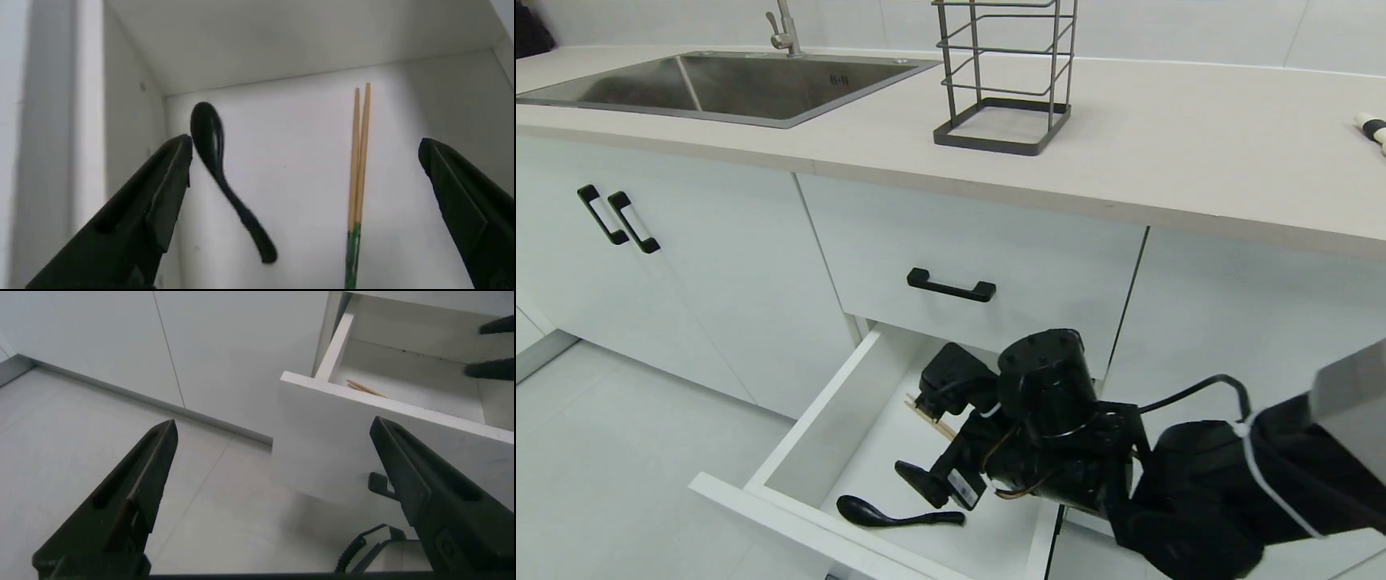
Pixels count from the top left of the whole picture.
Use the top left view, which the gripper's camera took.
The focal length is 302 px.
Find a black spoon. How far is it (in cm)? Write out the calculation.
Position in the image: (226, 188)
Edge pixels: (195, 105), (263, 262)
Size in pixels = sqrt((263 - 195)**2 + (262 - 105)**2) = 171 px
Actual size ~ 17.9 cm
Distance = focal length * actual size / size in pixels = 302 * 17.9 / 171 = 31.6 cm
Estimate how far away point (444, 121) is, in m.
0.329
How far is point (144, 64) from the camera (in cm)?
28.5
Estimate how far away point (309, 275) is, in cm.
26.6
